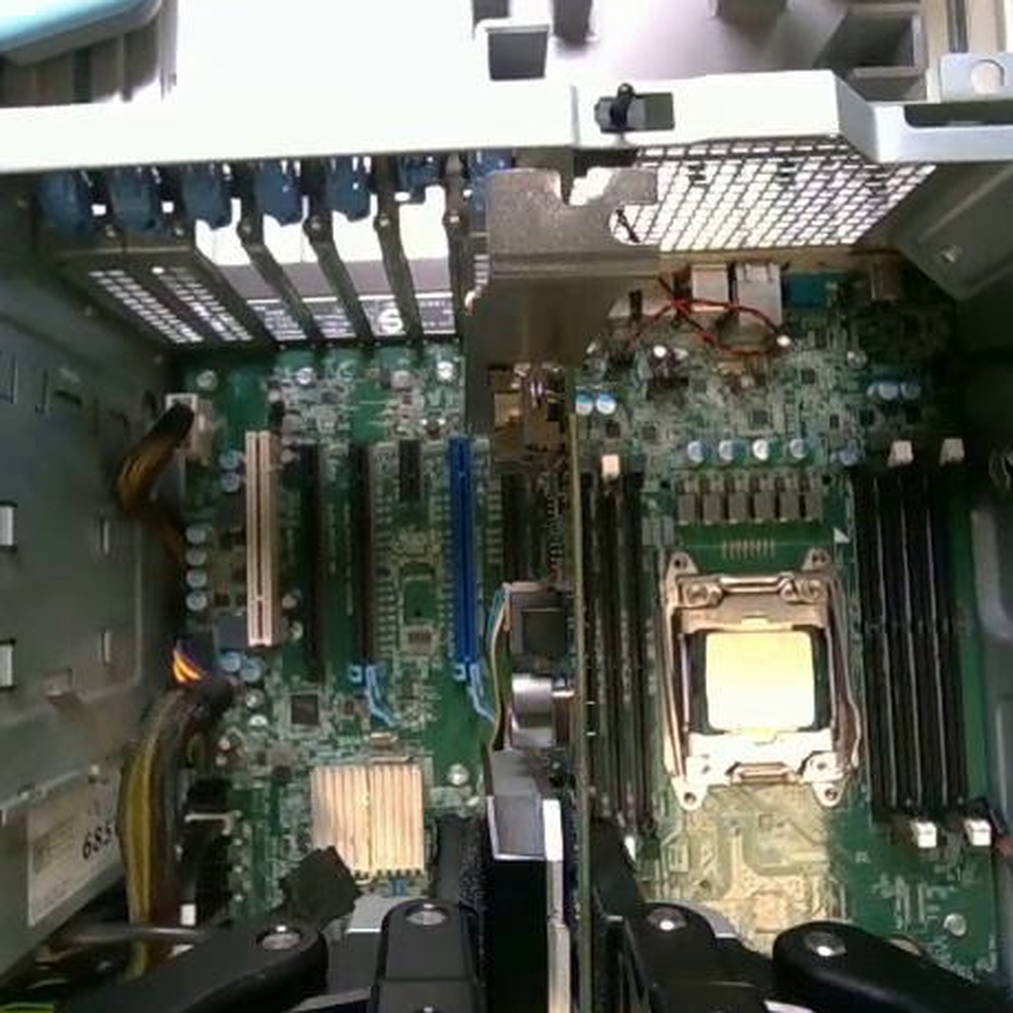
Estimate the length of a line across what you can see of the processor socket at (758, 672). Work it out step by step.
True size ~ 8.0 cm
Endpoints: (756, 576), (762, 779)
Size in pixels = sqrt((762 - 756)**2 + (779 - 576)**2) = 203 px
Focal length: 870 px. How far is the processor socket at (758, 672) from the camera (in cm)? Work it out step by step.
Depth = focal length * true size / size in pixels = 870 * 8.0 / 203 = 34.3 cm
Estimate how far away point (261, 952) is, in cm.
8.9
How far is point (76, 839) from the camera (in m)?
0.277
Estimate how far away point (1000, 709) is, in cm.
33.7
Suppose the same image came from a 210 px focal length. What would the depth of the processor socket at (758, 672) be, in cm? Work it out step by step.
Depth = focal length * true size / size in pixels = 210 * 8.0 / 203 = 8.3 cm
